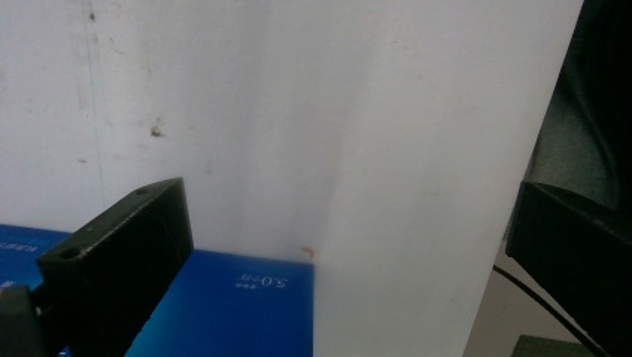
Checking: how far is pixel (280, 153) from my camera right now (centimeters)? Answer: 22.2 centimeters
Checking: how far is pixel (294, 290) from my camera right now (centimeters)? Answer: 21.4 centimeters
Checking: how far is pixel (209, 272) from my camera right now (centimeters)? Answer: 22.2 centimeters
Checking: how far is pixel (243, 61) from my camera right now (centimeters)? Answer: 20.3 centimeters
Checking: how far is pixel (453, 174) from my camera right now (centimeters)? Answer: 22.8 centimeters
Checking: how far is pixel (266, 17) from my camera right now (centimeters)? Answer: 19.5 centimeters
